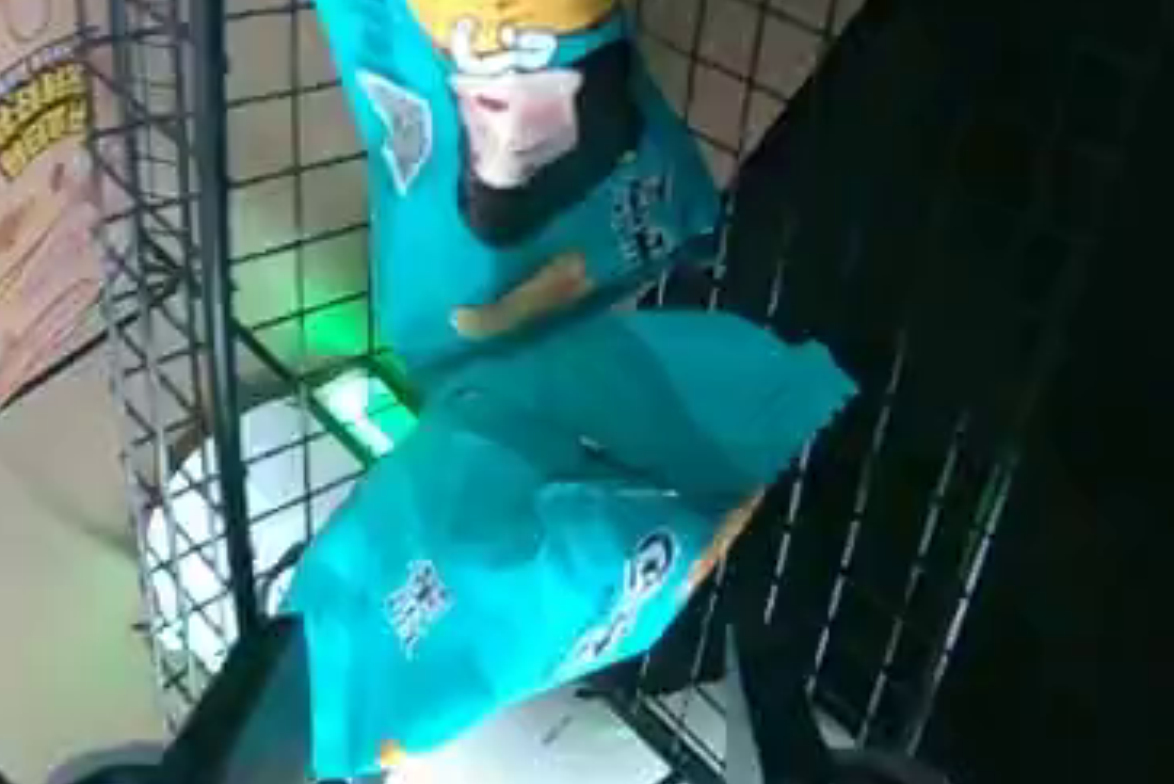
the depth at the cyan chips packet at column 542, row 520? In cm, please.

It's about 16.2 cm away.

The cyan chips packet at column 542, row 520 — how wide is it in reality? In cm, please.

Close to 4.6 cm.

